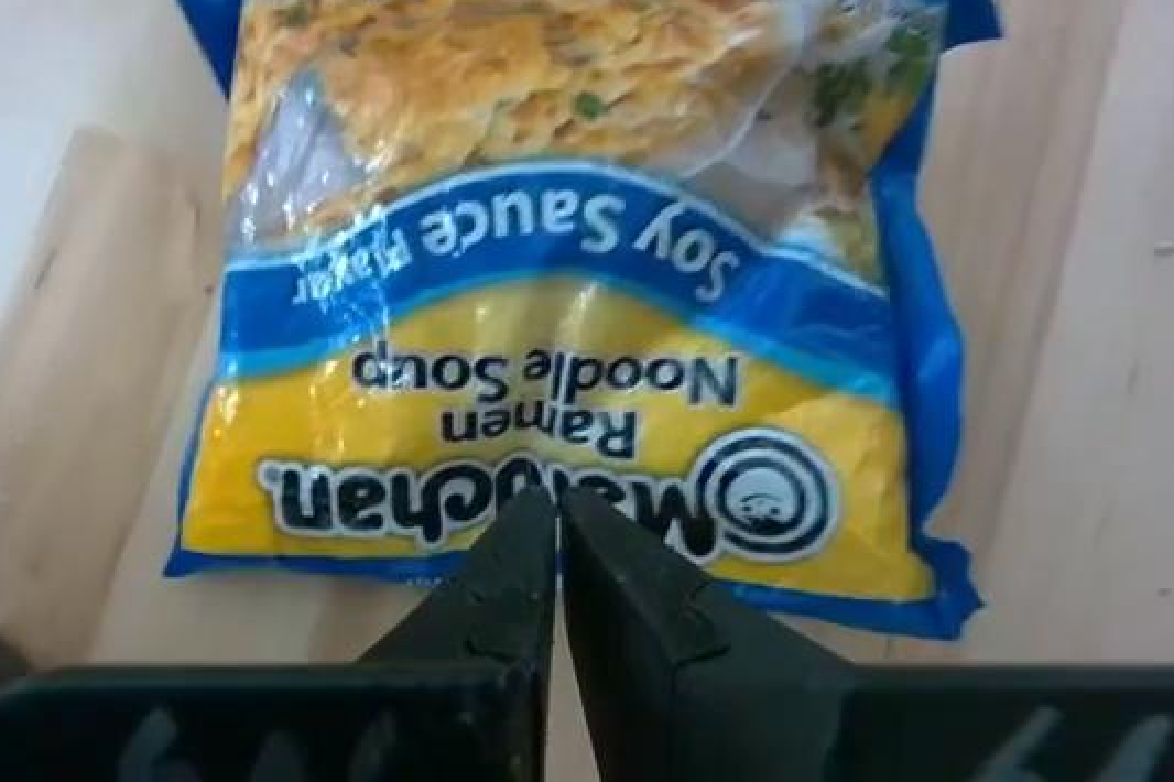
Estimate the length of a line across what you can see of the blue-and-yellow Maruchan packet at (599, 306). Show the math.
True span ≈ 12.9 cm
Edge pixels: (222, 299), (950, 313)
Apparent span = √((950 − 222)² + (313 − 299)²) = 728 px
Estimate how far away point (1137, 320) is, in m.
0.144
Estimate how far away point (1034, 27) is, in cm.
14.9
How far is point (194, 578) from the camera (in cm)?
14.6
